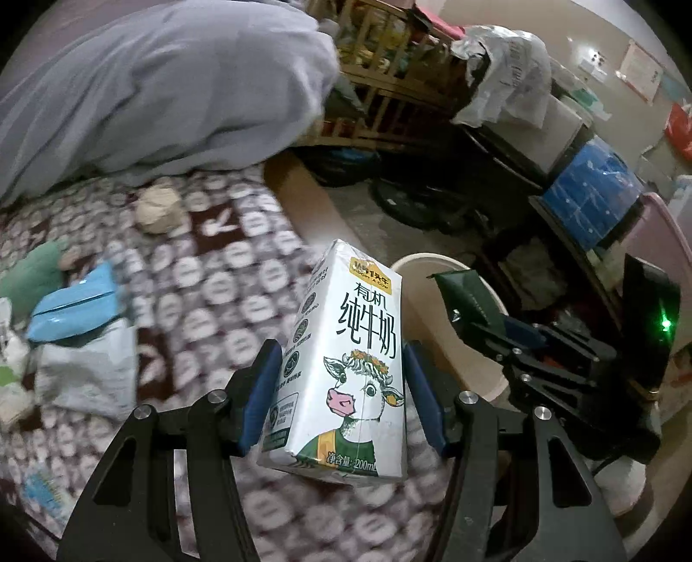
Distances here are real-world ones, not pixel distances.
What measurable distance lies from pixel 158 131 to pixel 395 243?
2.998ft

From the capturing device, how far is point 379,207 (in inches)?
44.15

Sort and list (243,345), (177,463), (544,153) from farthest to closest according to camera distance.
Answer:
(544,153) → (243,345) → (177,463)

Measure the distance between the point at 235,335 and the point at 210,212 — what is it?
0.433 feet

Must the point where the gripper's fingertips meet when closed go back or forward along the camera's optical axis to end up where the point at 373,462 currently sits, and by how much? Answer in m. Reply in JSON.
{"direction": "back", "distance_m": 0.057}

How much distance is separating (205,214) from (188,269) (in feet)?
0.21

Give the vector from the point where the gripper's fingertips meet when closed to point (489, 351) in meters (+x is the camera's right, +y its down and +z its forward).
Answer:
(0.094, 0.009, 0.017)

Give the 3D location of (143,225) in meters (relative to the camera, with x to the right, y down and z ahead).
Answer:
(-0.180, -0.052, 0.189)

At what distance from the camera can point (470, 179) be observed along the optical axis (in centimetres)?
115.8

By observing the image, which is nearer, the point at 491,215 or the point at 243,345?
the point at 243,345

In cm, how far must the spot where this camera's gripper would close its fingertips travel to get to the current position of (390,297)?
3.7

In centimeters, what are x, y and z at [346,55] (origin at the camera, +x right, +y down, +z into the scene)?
(1.3, -74.5, 63.8)

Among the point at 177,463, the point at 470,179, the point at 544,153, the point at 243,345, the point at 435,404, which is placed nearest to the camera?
the point at 435,404

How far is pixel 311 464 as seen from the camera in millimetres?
67

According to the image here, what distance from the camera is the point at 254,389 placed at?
0.08 meters

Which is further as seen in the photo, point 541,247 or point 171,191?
point 541,247

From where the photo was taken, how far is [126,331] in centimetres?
14.2

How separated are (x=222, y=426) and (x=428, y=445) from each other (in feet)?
0.50

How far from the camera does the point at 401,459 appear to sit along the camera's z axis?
79 millimetres

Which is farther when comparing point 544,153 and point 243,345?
point 544,153

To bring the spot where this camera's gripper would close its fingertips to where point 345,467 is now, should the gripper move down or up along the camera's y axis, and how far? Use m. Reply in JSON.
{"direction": "down", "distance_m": 0.023}

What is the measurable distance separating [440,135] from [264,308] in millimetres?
1083

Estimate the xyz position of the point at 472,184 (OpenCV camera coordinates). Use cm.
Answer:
(65.4, -49.7, 116.2)

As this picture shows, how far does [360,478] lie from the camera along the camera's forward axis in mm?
73

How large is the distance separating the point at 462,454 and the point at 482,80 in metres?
1.03

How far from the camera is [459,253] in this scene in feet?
3.65

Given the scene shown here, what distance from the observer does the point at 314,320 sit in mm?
106
